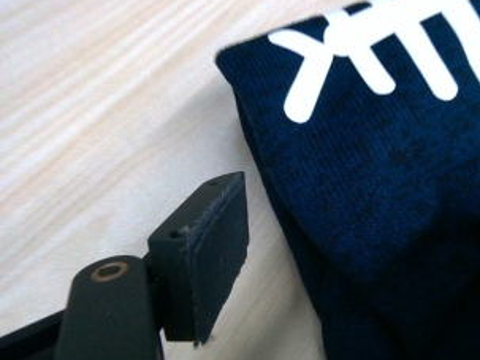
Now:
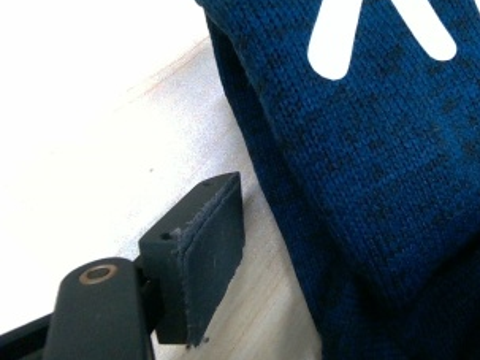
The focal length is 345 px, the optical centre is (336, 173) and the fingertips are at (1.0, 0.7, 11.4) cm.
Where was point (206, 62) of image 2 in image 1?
[230, 100]
